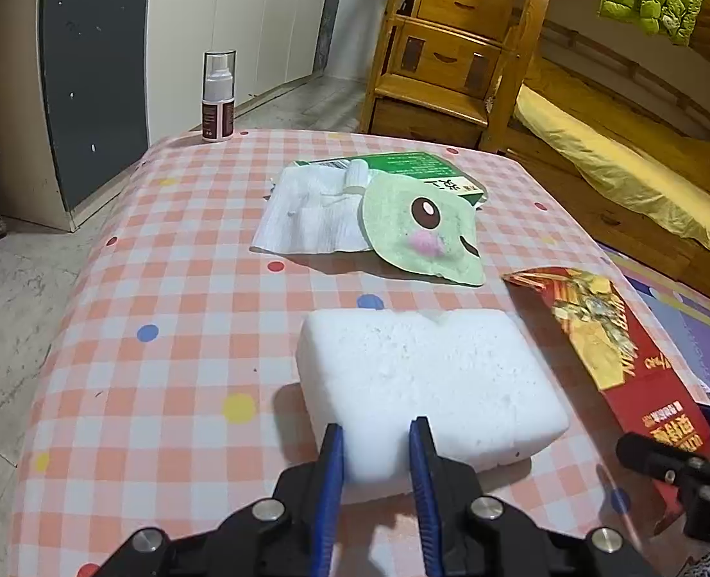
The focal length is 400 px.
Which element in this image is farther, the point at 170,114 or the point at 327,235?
the point at 170,114

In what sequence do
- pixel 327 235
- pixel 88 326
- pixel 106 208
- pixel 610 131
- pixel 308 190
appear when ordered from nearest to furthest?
pixel 88 326, pixel 327 235, pixel 308 190, pixel 106 208, pixel 610 131

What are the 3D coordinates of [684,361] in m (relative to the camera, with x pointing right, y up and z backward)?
(0.270, -0.050, -0.237)

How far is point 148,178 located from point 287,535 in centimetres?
32.6

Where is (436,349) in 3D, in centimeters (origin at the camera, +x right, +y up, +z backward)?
(3.1, -2.3, -14.5)

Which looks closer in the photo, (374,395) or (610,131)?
(374,395)

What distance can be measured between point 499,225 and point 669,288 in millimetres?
1446

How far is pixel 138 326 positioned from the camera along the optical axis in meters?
0.183

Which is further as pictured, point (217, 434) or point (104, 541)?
point (217, 434)

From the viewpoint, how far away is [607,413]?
0.184 m

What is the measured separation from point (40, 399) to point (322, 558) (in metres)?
0.176

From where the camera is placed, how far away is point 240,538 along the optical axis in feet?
0.194

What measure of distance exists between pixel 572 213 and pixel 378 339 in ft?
4.674

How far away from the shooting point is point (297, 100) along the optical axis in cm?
194.0

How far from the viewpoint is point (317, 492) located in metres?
0.076

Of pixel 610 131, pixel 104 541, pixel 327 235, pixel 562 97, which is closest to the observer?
pixel 104 541

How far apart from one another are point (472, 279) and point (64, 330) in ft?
0.830

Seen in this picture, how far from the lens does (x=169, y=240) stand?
0.783 ft

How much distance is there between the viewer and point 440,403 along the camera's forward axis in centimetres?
12.8

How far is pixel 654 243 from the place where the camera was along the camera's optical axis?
4.031ft

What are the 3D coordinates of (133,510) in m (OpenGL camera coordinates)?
(-0.087, -0.081, -0.115)

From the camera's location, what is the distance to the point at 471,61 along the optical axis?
4.502ft

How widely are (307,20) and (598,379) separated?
7.722 feet
